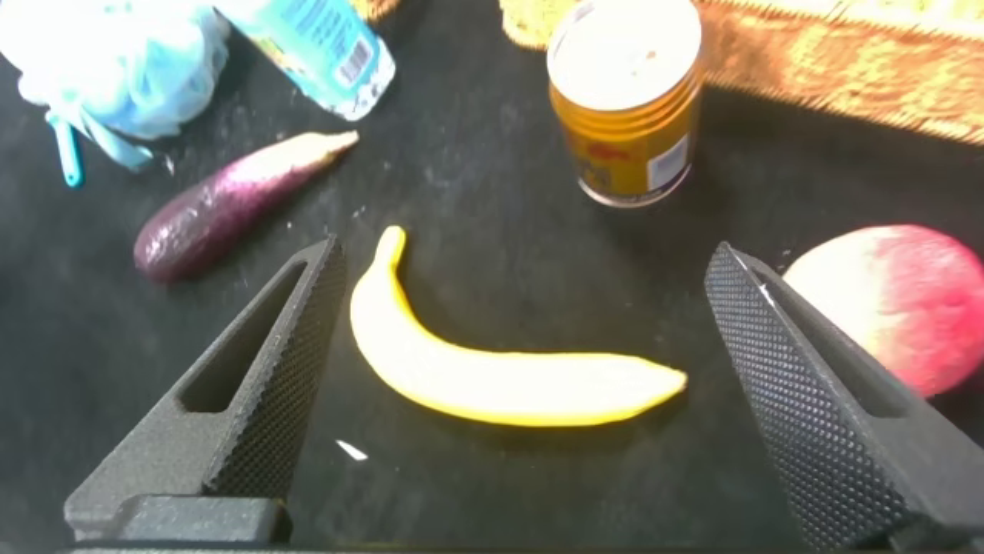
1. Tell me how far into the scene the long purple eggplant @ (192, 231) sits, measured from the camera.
Depth: 32.6 cm.
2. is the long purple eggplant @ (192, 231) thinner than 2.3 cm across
No.
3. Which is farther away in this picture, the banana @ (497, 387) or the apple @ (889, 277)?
It would be the banana.
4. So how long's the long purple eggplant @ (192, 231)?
Roughly 14.9 cm at its longest.
